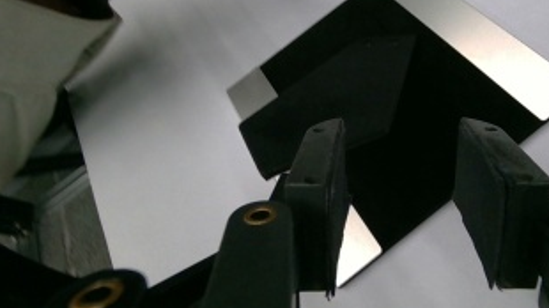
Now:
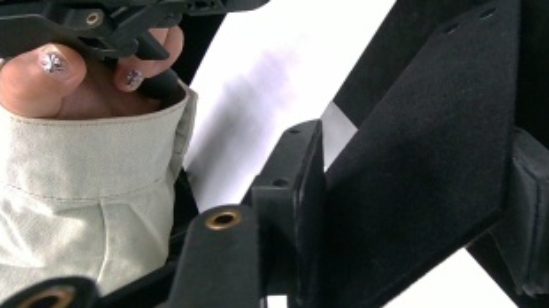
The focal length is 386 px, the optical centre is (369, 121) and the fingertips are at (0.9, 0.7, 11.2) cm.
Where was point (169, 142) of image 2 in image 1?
[78, 54]
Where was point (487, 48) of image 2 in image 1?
[389, 63]
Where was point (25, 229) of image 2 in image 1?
out of view
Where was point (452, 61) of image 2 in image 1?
[366, 62]
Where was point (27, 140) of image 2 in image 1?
out of view
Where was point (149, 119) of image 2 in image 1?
[78, 24]
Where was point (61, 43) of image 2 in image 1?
out of view
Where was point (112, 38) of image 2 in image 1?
out of view
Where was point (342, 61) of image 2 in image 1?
[275, 38]
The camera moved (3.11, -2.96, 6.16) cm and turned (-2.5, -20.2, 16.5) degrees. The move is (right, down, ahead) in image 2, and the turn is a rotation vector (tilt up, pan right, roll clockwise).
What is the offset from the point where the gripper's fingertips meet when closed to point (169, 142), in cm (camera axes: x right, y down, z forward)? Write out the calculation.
In image 1: (78, 54)
Lens distortion: small
With the camera's turn undone = (78, 54) rotated by (2.5, 20.2, -16.5) degrees = (243, 103)
Disparity in x = 243 - 169 = 74 px
Pixels from centre = 243 - 369 = -126 px
Depth = (focal length * move right - pixels from centre * move ahead) / disparity = (386 * 3.11 - (-126) * 6.16) / 74 = (1200.46 - (-776.16)) / 74 = 1976.62 / 74 = 26.7 cm
Right of the camera = (x - centre x) * depth / focal length = (169 - 369) * 26.7 / 386 = -13.8 cm
Down from the camera = (y - centre y) * depth / focal length = (142 - 121) * 26.7 / 386 = 1.5 cm
Offset = (right, down, depth) - fingertips = (-13.8, 1.5, 26.7) - (0.9, 0.7, 11.2) = (-14.7, 0.8, 15.5) cm
Between the fingers? no
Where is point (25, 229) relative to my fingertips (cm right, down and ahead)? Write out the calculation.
In image 1: out of view, so can't triangulate
Estimated depth ~ 23.3 cm
Right of the camera ~ -21.0 cm
Down from the camera ~ 6.5 cm
Offset = (right, down, depth) - fingertips = (-21.0, 6.5, 23.3) - (0.9, 0.7, 11.2) = (-21.9, 5.8, 12.1) cm
Between the fingers? no
